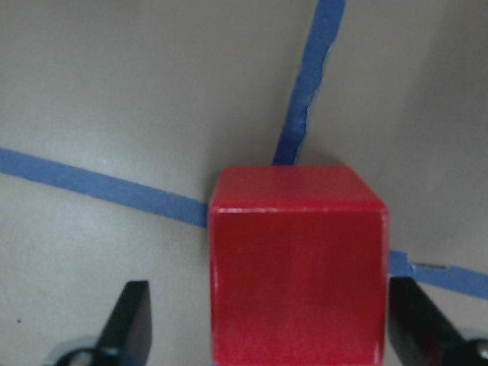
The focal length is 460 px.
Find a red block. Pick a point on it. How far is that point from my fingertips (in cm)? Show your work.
Where the fingertips would meet: at (266, 294), depth ≈ 16.0 cm
Red block: at (300, 232), depth ≈ 12.4 cm
Ahead = object depth - fingertip depth = 12.4 - 16.0 = -3.6 cm
Right of the fingertips ≈ 0.7 cm
Down from the fingertips ≈ -3.0 cm
Total distance = √(ahead² + right² + down²) = √((-3.6)² + 0.7² + (-3.0)²) = 4.7 cm
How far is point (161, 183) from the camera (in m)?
0.18
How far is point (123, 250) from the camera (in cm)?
18.0
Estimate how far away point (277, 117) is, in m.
0.17
